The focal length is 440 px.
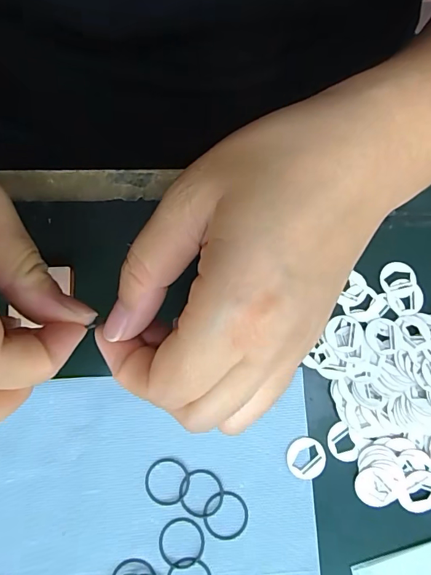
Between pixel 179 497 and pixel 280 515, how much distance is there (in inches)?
1.86

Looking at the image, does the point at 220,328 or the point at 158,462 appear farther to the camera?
the point at 158,462

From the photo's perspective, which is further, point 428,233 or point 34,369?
point 428,233

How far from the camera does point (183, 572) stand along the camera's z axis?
0.672ft

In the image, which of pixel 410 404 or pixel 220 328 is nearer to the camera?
pixel 220 328

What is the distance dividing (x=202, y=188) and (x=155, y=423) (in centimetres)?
12.1

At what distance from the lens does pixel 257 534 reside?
8.10 inches

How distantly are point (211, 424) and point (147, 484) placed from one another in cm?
7.3

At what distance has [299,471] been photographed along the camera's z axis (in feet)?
0.68

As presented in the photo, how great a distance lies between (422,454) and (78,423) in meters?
0.16

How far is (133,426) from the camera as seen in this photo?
0.21 meters

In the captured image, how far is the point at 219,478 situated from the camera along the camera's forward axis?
0.21 meters

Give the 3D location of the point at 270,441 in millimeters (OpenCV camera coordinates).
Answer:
(26, 73, 211)

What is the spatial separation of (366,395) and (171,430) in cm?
9.3

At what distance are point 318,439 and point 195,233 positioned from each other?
122 millimetres

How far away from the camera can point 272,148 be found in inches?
5.47

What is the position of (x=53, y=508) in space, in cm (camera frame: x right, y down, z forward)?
(-7.4, 10.1, 20.9)

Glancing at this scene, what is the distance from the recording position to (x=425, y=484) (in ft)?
0.67

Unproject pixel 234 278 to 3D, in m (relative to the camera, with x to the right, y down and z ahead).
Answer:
(0.006, -0.003, 0.127)

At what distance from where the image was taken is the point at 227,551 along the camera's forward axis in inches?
8.10

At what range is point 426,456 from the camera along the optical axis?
0.20 meters
